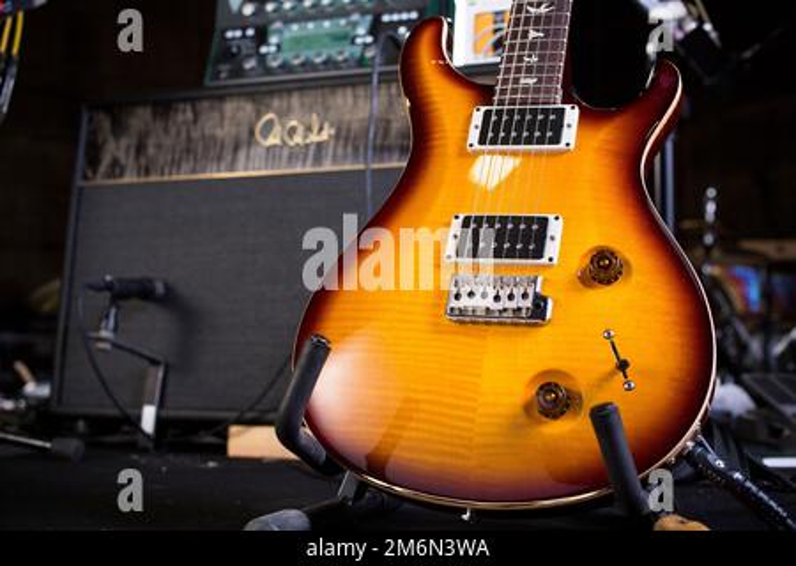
From the camera's viewpoint, the farther of the guitar amplifier cabinet at pixel column 213, row 236 and the flame maple guitar top at pixel column 496, row 374 is the guitar amplifier cabinet.
The black padded stand arm at pixel column 298, row 409 has a depth from the camera of 4.0 feet.
Between the spot at column 352, row 439 and the spot at column 483, row 68, the object deeper in the scene is the spot at column 483, row 68.
The distance from the camera to the spot at column 177, row 239 minus the distance to the spot at column 685, row 338 comes out to 2.5 feet.
The estimated distance from the flame maple guitar top at pixel column 496, row 374 to the guitar amplifier cabinet at pixel column 213, row 236 is 2.6 feet.
